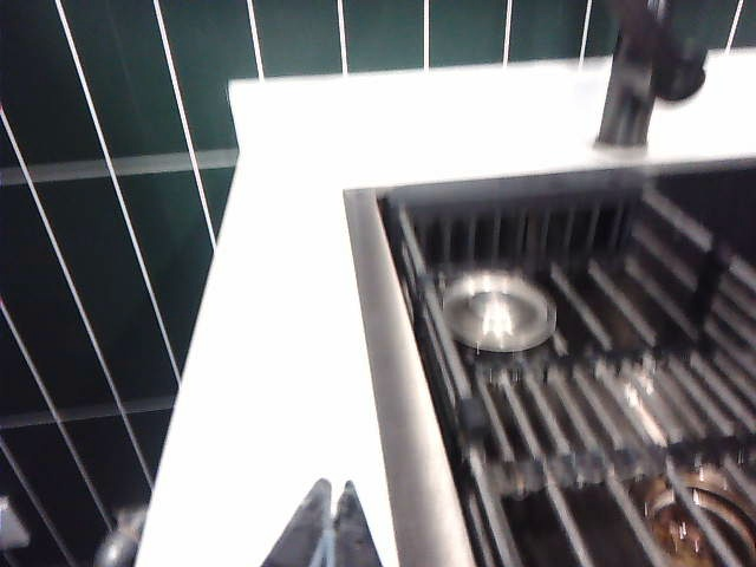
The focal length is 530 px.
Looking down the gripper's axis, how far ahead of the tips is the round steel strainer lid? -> 10 in.
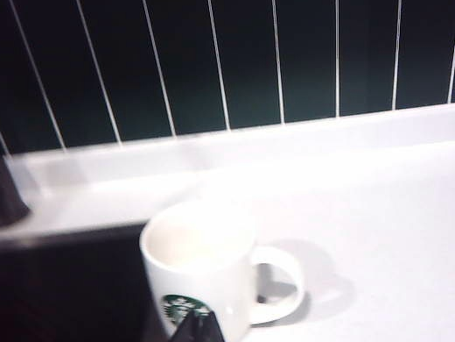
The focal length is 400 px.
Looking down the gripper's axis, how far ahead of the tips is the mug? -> 8 in.
